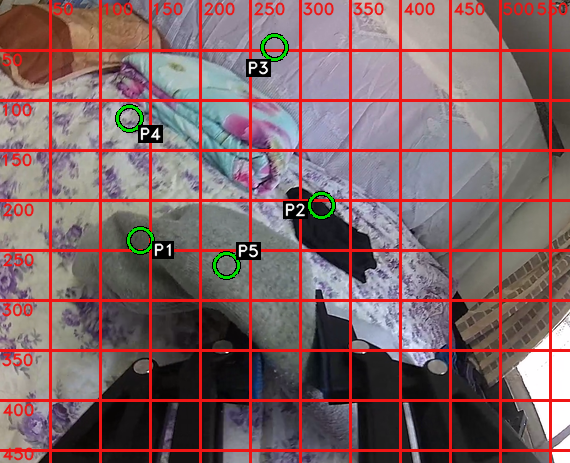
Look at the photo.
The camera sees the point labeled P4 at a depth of 37.3 cm.
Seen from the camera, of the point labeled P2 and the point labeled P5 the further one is the point labeled P2.
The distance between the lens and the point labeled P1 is 10.3 cm.
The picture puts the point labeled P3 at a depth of 68.9 cm.
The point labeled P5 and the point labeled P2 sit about 63.2 cm from each other.
